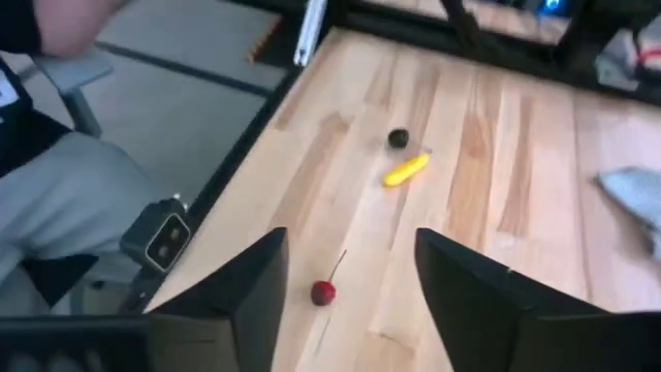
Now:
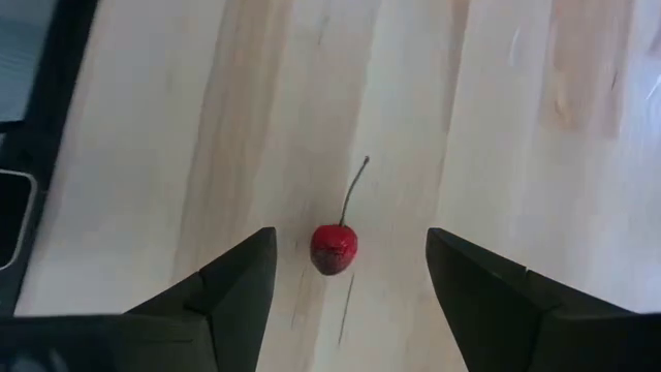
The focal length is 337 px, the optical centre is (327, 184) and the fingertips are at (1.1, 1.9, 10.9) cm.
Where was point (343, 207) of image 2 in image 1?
[331, 274]
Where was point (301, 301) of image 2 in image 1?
[298, 329]
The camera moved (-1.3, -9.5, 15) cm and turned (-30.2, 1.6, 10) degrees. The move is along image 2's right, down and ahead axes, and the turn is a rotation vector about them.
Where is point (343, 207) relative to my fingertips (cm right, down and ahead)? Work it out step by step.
In image 1: (331, 274)
Lens distortion: small
With the camera's turn undone = (331, 274) rotated by (30.2, -1.6, -10) degrees = (321, 92)
Parallax in y = 92 − 207 = -115 px
Pixels from centre = 92 − 184 = -92 px
Depth = (focal length × move down − pixels from centre × move ahead) / parallax = (337 × (-9.5) − (-92) × 15) / (-115) = (-3201.5 − (-1380)) / (-115) = -1821.5 / (-115) = 15.8 cm
Right of the camera = (x − centre x) × depth / focal length = (343 − 327) × 15.8 / 337 = 0.8 cm
Down from the camera = (y − centre y) × depth / focal length = (207 − 184) × 15.8 / 337 = 1.1 cm
From the fingertips = (right, down, depth) − fingertips = (0.8, 1.1, 15.8) − (1.1, 1.9, 10.9) = (-0.3, -0.8, 4.9) cm
Would the fingertips close on that exact spot? no
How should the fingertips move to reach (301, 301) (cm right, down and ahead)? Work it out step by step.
In image 1: (298, 329)
Lens distortion: small
With the camera's turn undone = (298, 329) rotated by (30.2, -1.6, -10) degrees = (300, 147)
Parallax in y = 147 − 301 = -154 px
Pixels from centre = 147 − 184 = -37 px
Depth = (focal length × move down − pixels from centre × move ahead) / parallax = (337 × (-9.5) − (-37) × 15) / (-154) = (-3201.5 − (-555)) / (-154) = -2646.5 / (-154) = 17.2 cm
Right of the camera = (x − centre x) × depth / focal length = (301 − 327) × 17.2 / 337 = -1.3 cm
Down from the camera = (y − centre y) × depth / focal length = (301 − 184) × 17.2 / 337 = 6.0 cm
From the fingertips = (right, down, depth) − fingertips = (-1.3, 6.0, 17.2) − (1.1, 1.9, 10.9) = (-2.4, 4.1, 6.3) cm
Would the fingertips close on that exact spot? no
